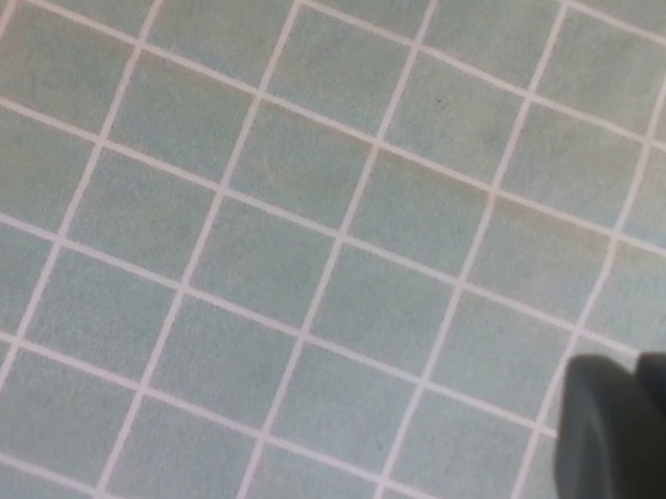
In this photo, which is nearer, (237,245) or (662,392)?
(662,392)

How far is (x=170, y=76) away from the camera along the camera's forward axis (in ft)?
1.094

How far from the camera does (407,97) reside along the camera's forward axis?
1.120ft

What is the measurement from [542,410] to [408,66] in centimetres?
14.5

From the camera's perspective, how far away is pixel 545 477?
1.097ft

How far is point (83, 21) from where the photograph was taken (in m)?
0.332

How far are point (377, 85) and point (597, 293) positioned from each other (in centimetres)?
12.0

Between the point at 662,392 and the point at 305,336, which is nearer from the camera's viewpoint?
the point at 662,392

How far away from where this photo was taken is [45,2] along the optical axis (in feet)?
1.087

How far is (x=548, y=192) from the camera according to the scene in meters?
0.343

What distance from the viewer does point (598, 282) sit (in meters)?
0.342

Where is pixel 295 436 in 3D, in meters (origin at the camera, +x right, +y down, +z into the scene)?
(-0.014, 0.072, 0.326)

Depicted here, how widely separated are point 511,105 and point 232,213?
119 mm

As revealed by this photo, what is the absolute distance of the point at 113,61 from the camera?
0.332 meters

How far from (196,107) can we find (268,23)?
4.4 cm

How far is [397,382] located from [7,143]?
175 mm

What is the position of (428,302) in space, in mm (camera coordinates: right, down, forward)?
(37, 21, 334)

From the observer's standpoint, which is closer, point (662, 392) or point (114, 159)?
point (662, 392)

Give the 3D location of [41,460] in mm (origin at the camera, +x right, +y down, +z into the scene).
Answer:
(-109, 79, 316)

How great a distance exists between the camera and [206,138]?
1.091 feet
